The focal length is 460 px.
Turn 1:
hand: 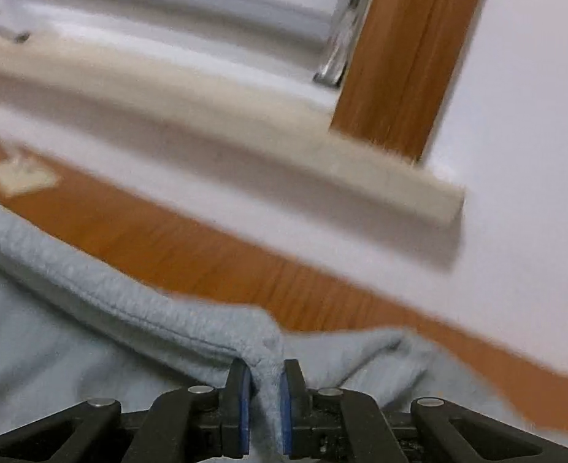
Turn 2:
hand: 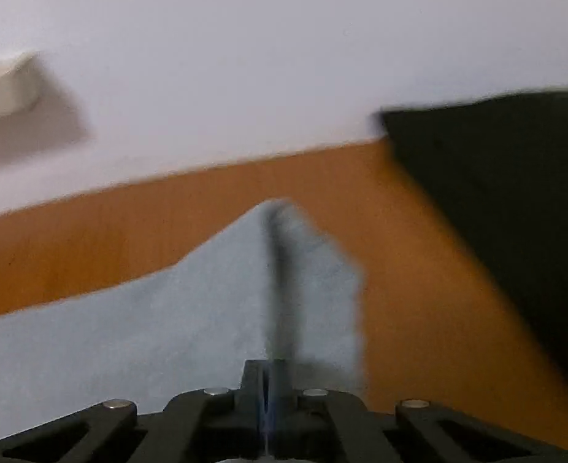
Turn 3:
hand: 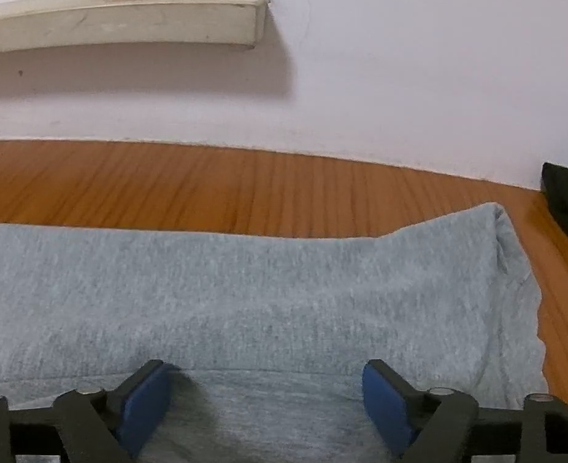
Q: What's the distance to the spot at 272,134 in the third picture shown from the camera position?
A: 338 mm
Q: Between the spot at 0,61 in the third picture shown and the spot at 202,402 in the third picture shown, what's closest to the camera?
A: the spot at 202,402 in the third picture shown
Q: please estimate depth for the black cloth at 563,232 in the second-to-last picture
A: 220 mm
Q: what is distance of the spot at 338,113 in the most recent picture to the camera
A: 328 mm
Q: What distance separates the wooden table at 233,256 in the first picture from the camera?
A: 364 mm
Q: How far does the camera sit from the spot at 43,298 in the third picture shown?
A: 181 mm
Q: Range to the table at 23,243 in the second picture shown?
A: 278 mm
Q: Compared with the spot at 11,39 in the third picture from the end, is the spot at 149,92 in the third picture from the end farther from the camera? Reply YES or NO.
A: NO
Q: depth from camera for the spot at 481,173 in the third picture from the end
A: 333 mm
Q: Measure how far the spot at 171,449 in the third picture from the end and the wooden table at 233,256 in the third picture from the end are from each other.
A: 297 mm
